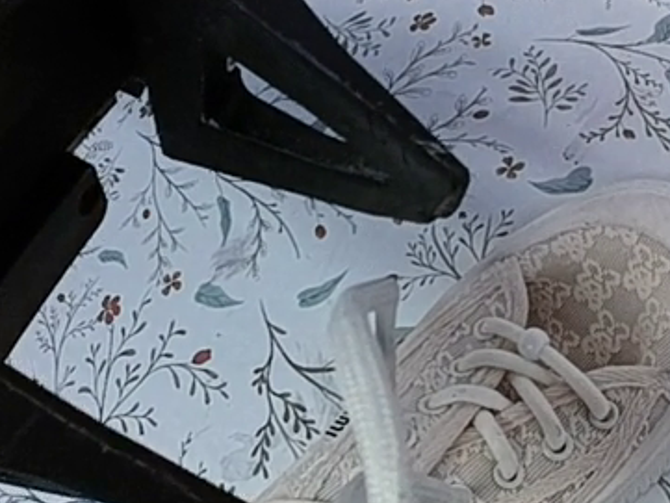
the point at (305, 485) or the point at (483, 75) in front	the point at (305, 485)
deeper of the point at (427, 383) and the point at (385, 8)	the point at (385, 8)
farther target (the point at (446, 383), the point at (657, 97))	the point at (657, 97)
3D distance between the point at (305, 485) and the point at (620, 232)	124 mm
the point at (620, 232) camera depth	189 mm
